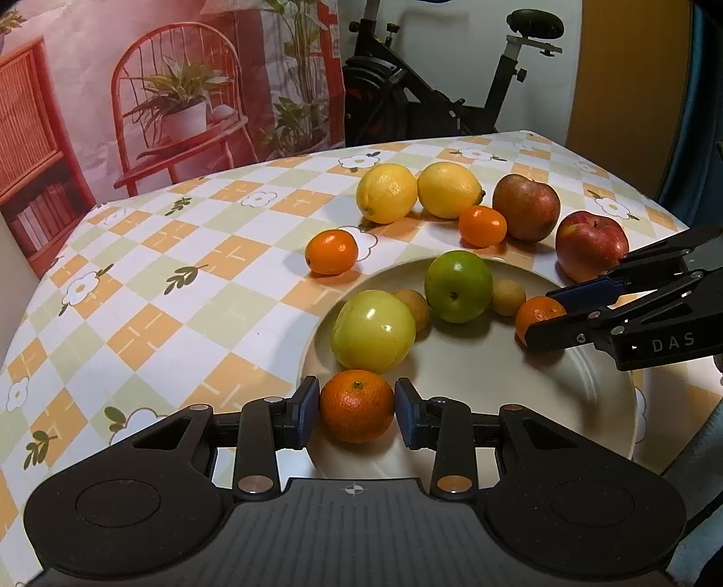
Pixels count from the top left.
Input: Compute the depth of the exercise bike at x=429, y=104 in camera coordinates. A rough figure will do. Write numbers in words.
Output: forty-four inches
Input: The mandarin at x=357, y=405 and the exercise bike at x=429, y=104: distance? A rough figure will do. Write numbers in words.
Output: fifty-one inches
Input: Which one is closer up, the yellow-green apple at x=373, y=331 or the green apple at x=457, y=286?
Output: the yellow-green apple
Input: depth from camera for the mandarin at x=357, y=405
A rough figure will do. Write numbers in words.
Output: six inches
Input: Which one is farther, camera-wise: the spot at x=265, y=197 or the spot at x=399, y=358?
Output: the spot at x=265, y=197
